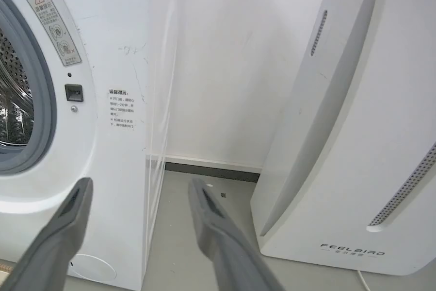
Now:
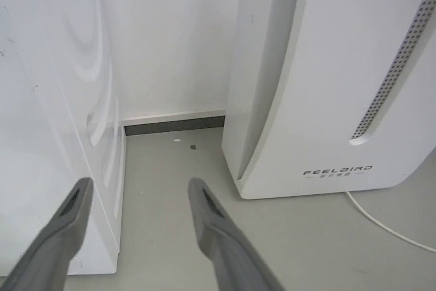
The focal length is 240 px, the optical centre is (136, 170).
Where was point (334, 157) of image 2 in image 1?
[351, 238]
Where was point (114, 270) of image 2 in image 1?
[139, 289]
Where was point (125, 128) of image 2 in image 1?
[166, 163]
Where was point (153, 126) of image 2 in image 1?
[190, 167]
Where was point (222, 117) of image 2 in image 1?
[257, 174]
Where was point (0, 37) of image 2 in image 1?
[136, 118]
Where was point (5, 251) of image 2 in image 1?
hidden
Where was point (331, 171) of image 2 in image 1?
[346, 249]
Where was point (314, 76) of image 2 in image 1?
[344, 170]
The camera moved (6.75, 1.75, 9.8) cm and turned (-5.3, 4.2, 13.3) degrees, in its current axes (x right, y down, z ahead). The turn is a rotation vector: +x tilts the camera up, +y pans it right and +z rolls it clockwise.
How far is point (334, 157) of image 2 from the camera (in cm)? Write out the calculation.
Match in image 1: (351, 238)
Lens distortion: too large to triangulate
Depth ≈ 47.3 cm
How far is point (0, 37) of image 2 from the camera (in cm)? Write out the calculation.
Match in image 1: (136, 118)
Lens distortion: small
Corrected for the turn = (136, 118) rotated by (5.3, -4.2, -13.3) degrees = (103, 98)
Shift in x = 103 − 0 = 103 px
Pixels from centre = 103 − 136 = -33 px
Depth = (focal length × move right − pixels from centre × move ahead) / shift = (240 × 6.75 − (-33) × 9.8) / 103 = (1620 − (-323.4)) / 103 = 1943.4 / 103 = 18.9 cm
